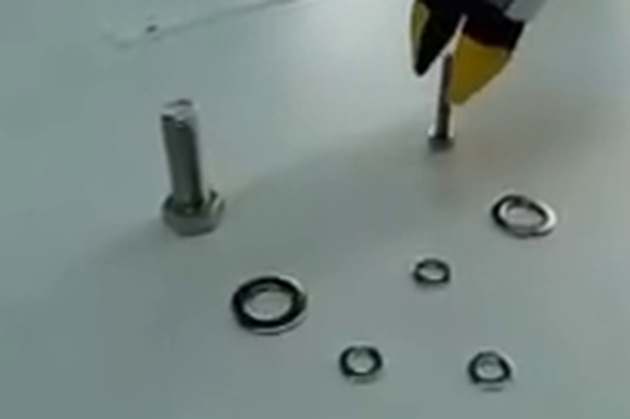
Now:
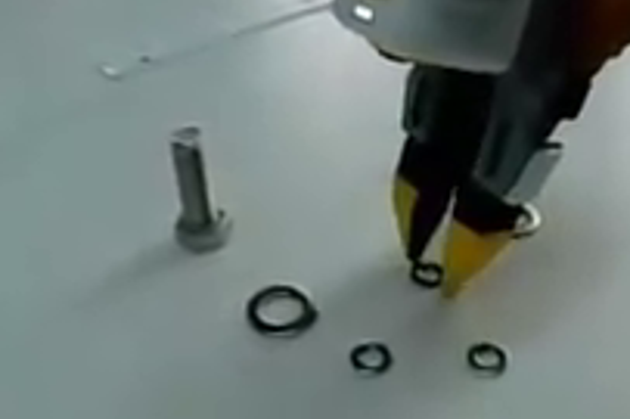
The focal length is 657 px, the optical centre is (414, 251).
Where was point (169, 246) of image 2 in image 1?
[156, 227]
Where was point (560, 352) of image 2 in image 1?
[570, 361]
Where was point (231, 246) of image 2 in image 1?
[221, 231]
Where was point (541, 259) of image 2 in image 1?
[553, 263]
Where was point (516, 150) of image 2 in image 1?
moved
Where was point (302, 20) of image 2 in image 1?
out of view
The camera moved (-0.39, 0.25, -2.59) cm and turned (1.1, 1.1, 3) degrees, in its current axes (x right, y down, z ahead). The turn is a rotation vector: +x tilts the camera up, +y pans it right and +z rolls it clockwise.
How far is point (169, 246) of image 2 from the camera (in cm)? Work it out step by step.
Match in image 1: (156, 227)
Lens distortion: too large to triangulate
Estimated depth: about 35.5 cm
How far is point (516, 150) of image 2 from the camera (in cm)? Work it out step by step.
Match in image 1: it moved, so can't triangulate
Estimated depth: about 27.2 cm
